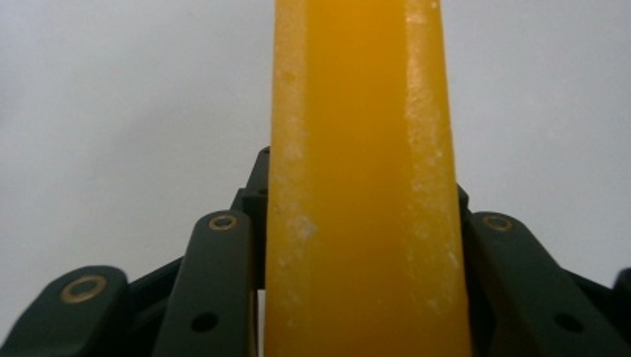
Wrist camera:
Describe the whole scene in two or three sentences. A long yellow-orange object with whitish scuffs along its edges runs upright through the middle of the view. Dark gripper parts with brass-coloured rings at their joints are on both sides of it. The background is a plain, pale grey surface.
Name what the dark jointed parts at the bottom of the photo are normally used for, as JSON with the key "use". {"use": "gripping and holding objects"}
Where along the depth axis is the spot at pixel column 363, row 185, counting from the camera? 2.8 in.
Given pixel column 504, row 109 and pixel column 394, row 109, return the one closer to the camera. Pixel column 394, row 109.
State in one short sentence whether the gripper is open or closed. The gripper's fingers are apart, on either side of a yellow-orange object.
